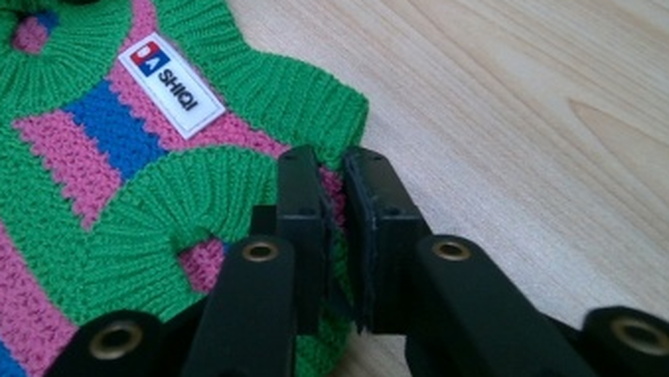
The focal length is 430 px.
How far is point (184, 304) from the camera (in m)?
0.082
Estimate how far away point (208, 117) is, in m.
0.105
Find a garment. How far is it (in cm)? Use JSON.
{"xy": [62, 216], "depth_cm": 9.3}
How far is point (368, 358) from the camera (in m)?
0.091
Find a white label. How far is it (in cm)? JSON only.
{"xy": [190, 107], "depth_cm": 12.1}
